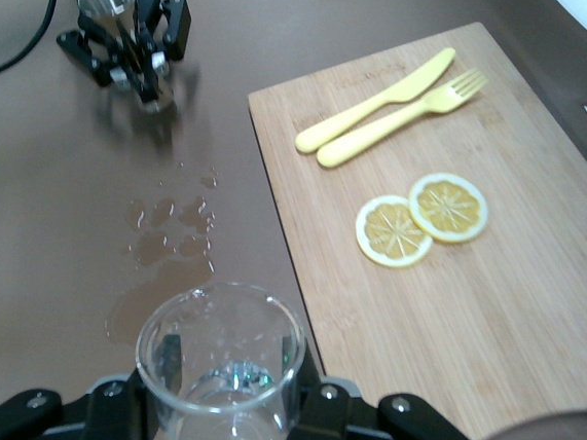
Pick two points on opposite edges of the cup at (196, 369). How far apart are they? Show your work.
Actual size ≈ 5.2 cm
Opposite edges: (137, 369), (299, 369)
Apparent size = 299 - 137 = 162 px
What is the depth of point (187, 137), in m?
0.410
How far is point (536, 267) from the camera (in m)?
0.278
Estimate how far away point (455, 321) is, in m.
0.273
